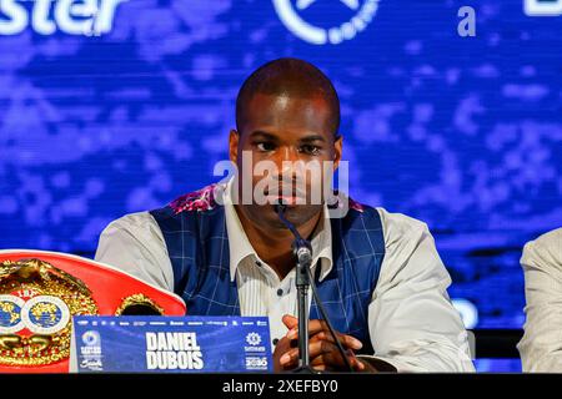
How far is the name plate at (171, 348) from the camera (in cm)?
431.2
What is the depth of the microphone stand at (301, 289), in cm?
457.4
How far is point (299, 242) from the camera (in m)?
4.629
